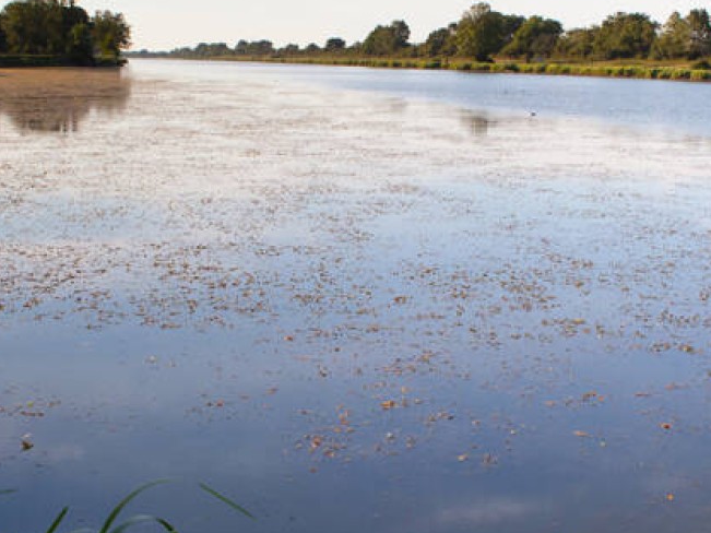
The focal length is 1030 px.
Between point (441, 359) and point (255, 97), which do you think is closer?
point (441, 359)

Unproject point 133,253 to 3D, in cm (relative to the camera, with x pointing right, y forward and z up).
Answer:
(-195, 918, 11)

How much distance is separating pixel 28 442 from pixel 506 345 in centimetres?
301

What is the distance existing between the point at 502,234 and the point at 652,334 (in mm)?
3586

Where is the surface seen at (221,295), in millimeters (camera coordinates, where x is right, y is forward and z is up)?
(-1004, 7777, -218)

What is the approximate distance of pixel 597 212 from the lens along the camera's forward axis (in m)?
11.8

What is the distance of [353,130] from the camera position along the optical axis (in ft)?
78.4

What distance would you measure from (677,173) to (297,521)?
43.5 ft

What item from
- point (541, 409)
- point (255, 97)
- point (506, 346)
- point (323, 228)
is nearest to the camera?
point (541, 409)

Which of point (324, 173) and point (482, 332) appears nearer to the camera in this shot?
point (482, 332)

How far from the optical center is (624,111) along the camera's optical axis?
34.3 metres

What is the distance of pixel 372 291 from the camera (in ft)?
25.9

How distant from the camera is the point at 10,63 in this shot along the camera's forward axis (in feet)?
257

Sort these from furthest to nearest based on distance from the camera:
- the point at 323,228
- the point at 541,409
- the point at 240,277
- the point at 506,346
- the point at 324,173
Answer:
the point at 324,173
the point at 323,228
the point at 240,277
the point at 506,346
the point at 541,409

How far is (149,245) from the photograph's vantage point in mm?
9582

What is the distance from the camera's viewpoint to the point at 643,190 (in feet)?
45.1

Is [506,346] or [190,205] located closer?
[506,346]

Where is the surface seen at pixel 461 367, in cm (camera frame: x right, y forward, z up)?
(64, 612, -60)

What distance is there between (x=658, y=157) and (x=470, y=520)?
15442 millimetres

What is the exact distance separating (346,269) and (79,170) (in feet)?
24.9

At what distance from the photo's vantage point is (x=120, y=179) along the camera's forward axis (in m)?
14.1

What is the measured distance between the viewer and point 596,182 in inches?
570

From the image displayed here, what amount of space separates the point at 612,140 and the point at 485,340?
16649 millimetres
